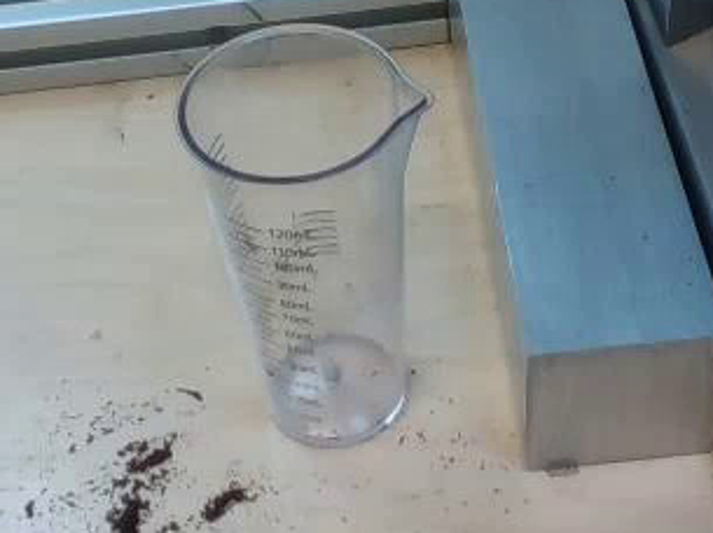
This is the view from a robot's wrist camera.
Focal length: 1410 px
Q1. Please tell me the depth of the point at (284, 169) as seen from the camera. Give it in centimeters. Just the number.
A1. 35.6

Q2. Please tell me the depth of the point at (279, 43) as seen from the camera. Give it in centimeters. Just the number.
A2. 33.4

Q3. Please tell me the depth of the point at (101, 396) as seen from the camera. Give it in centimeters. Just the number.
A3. 41.2

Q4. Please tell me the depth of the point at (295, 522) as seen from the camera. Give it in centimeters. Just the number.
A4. 37.8

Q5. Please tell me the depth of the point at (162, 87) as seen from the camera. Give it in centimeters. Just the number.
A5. 50.0

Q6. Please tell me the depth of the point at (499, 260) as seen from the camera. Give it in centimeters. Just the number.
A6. 39.0

